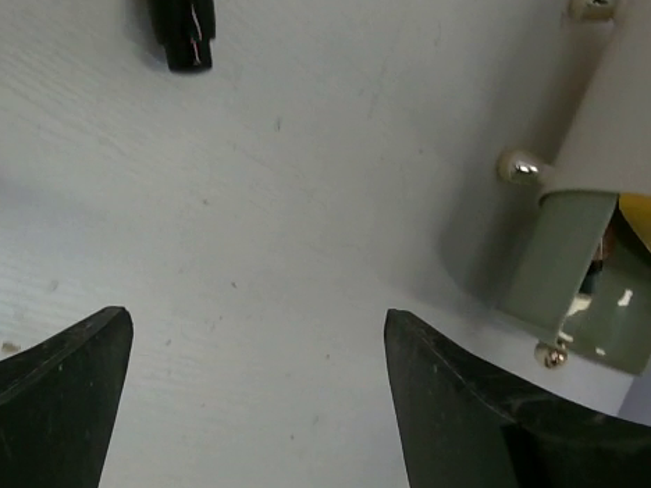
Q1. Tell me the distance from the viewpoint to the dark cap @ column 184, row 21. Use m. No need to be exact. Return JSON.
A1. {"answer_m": 0.19}

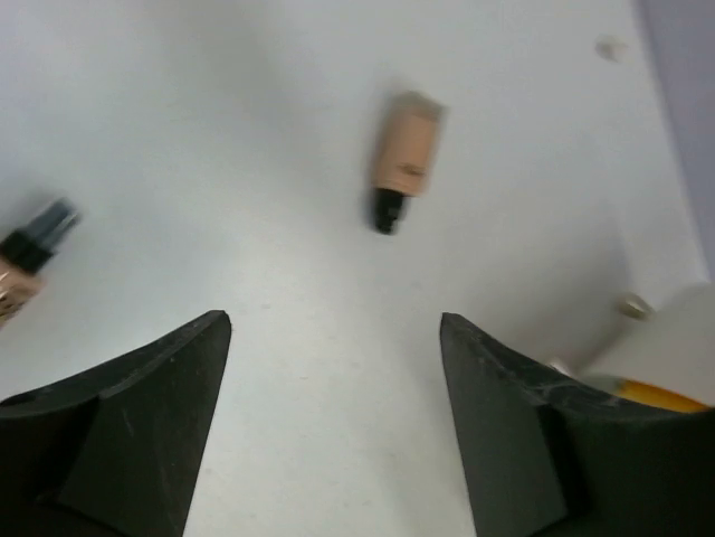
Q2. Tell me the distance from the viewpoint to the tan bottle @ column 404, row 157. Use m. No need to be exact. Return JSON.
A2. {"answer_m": 0.31}

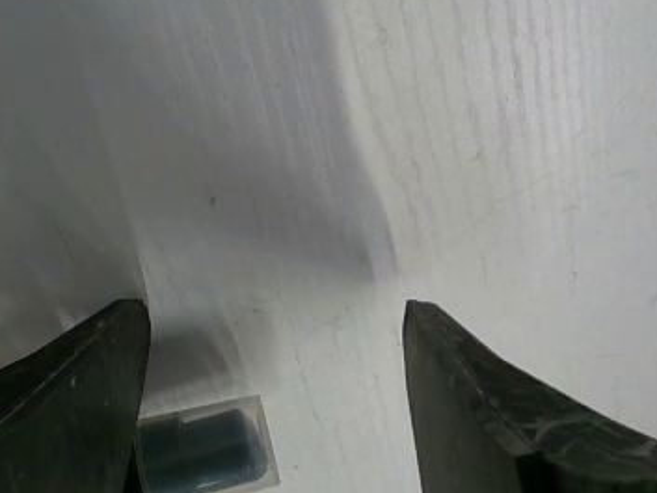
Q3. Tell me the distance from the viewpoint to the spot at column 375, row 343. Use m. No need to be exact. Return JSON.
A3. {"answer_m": 0.17}

